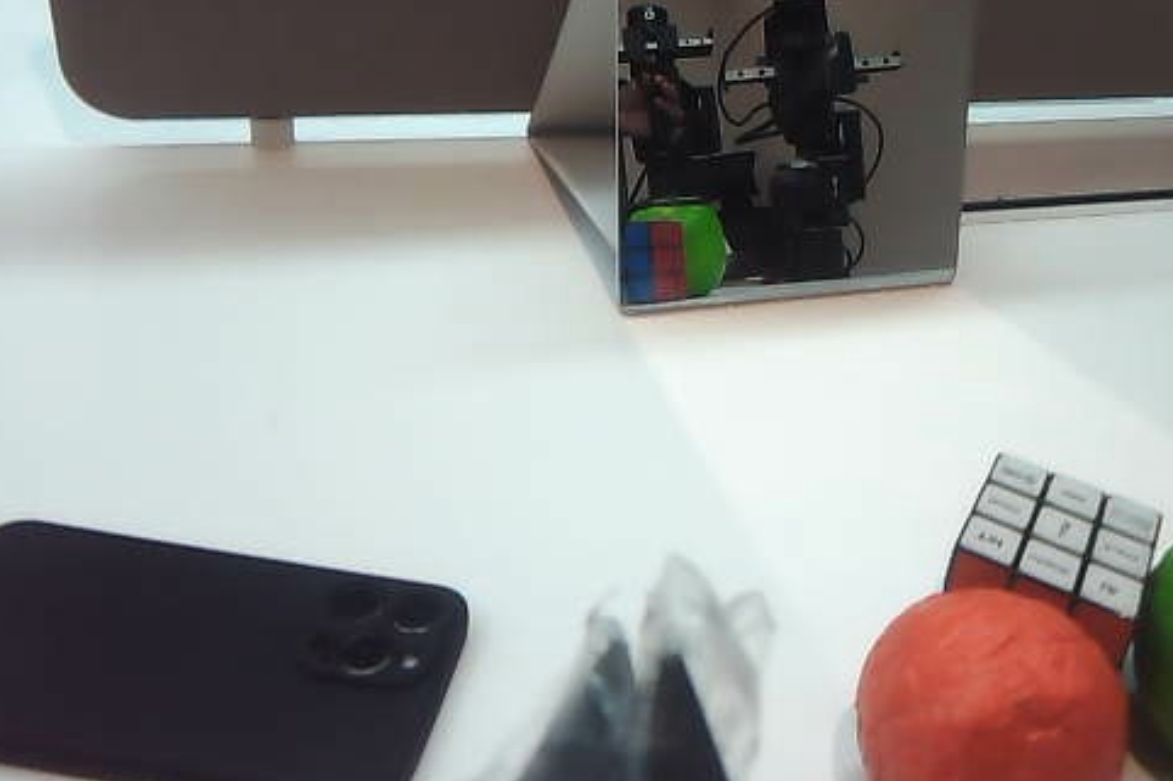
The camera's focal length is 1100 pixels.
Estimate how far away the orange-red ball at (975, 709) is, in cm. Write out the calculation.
Actual size ≈ 7.1 cm
Edges: (857, 709), (1125, 709)
Size in the image = 1125 - 857 = 268 px
Depth = focal length · actual size / size in the image = 1100 · 7.1 / 268 = 29.1 cm
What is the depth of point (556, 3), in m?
0.65
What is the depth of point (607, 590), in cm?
38.8
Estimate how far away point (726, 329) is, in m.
0.55
